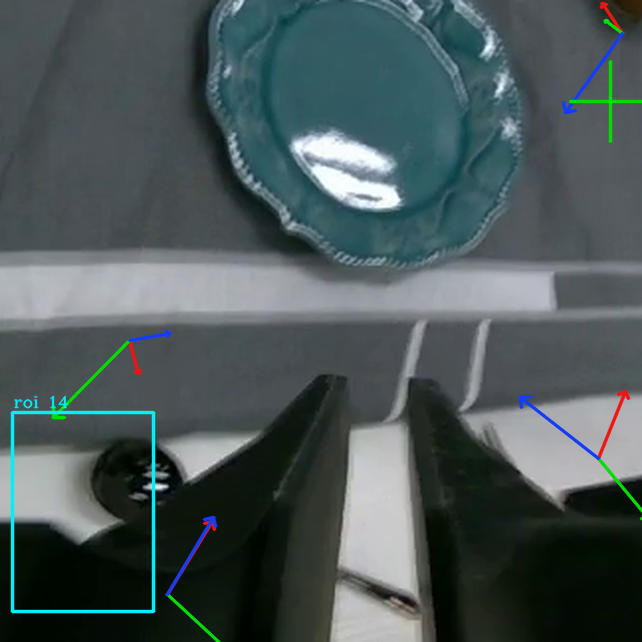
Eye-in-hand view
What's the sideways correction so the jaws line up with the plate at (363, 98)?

left: 1.7 centimeters

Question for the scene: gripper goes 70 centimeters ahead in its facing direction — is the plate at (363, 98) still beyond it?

no

